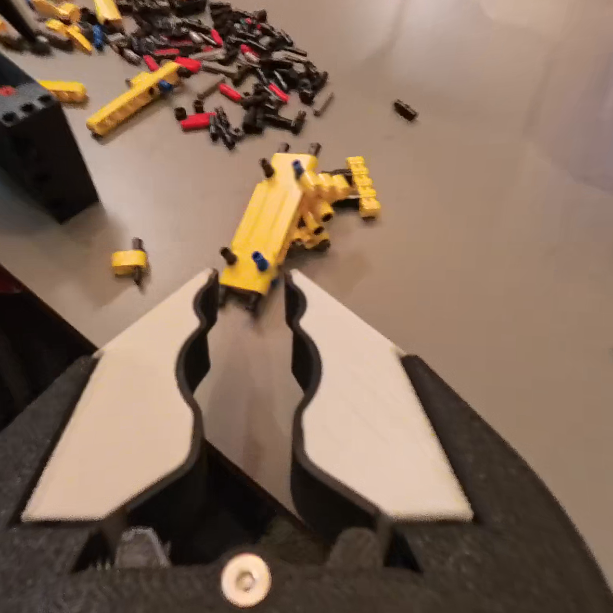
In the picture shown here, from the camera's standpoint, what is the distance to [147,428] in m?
0.074

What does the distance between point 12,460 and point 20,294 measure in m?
0.308

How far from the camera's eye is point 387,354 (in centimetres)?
9.9

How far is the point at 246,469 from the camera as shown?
15.3 centimetres

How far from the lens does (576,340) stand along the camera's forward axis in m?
0.201

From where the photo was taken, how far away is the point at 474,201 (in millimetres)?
237

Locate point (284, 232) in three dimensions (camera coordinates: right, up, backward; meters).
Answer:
(-0.011, 0.032, -0.185)

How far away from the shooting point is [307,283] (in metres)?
0.126

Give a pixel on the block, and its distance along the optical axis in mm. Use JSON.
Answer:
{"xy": [17, 135], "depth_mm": 153}

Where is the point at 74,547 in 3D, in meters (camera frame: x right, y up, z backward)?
(-0.033, -0.034, -0.055)

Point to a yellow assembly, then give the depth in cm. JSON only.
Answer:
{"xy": [271, 221], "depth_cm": 18.9}

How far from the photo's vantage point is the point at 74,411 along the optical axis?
0.075 meters

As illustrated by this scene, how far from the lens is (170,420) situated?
76mm

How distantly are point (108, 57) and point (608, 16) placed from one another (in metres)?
0.365
